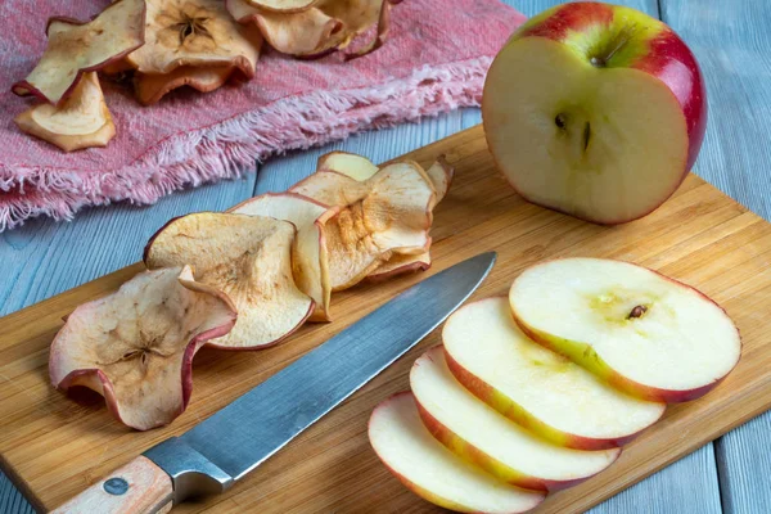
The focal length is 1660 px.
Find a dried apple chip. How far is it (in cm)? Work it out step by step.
Position in the image: (141, 345)
Endpoints: (62, 389), (221, 293)
Span in the image = √((221 − 62)² + (389 − 293)²) = 186 px
Real span ≈ 5.8 cm
Distance from the camera = focal length × real span / span in the image = 1660 × 5.8 / 186 = 51.8 cm
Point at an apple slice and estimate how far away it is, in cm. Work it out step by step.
Position in the image: (627, 325)
Endpoints: (514, 284), (735, 364)
Span in the image = √((735 − 514)² + (364 − 284)²) = 235 px
Real span ≈ 7.3 cm
Distance from the camera = focal length × real span / span in the image = 1660 × 7.3 / 235 = 51.6 cm
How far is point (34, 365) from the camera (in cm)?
53.2
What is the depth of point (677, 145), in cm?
56.5
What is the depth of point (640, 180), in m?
0.58
